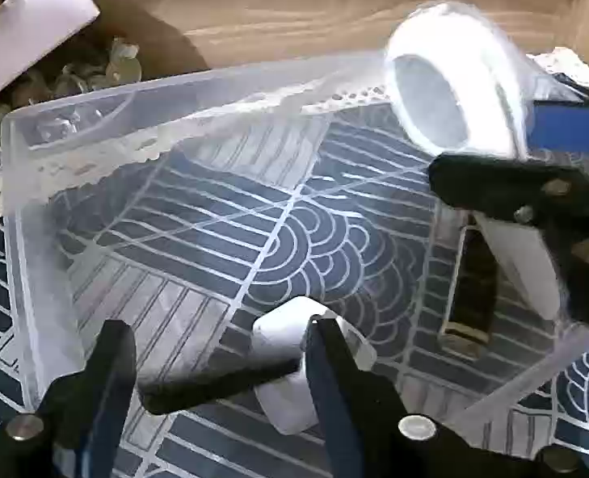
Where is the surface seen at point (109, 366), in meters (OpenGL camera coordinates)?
(-0.038, -0.027, -0.097)

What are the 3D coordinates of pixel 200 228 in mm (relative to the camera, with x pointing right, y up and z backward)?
(-44, 5, -232)

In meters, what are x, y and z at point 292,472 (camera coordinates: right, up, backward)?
(0.002, -0.083, -0.163)

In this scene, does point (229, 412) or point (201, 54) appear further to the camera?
point (201, 54)

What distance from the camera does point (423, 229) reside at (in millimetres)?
249

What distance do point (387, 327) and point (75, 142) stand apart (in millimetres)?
156

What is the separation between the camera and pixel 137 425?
0.165m

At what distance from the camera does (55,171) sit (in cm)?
20.5

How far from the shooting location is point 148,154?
0.765 ft

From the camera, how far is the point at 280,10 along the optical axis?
31.4cm

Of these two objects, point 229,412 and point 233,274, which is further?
point 233,274

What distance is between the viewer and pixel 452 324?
0.650 feet

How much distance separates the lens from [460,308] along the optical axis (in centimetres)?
20.3

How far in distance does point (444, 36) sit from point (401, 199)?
0.434 feet

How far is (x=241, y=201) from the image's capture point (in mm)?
247

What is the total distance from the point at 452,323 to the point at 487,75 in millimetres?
104

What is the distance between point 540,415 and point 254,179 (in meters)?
0.181

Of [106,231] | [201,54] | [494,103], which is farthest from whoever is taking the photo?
[201,54]

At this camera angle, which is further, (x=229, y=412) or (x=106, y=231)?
(x=106, y=231)

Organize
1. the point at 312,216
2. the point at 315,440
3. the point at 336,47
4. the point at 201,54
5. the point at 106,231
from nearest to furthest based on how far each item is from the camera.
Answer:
the point at 315,440 < the point at 106,231 < the point at 312,216 < the point at 201,54 < the point at 336,47

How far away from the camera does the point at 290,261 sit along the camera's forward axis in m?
0.225

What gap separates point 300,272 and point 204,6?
18.8cm

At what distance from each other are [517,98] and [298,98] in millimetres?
154
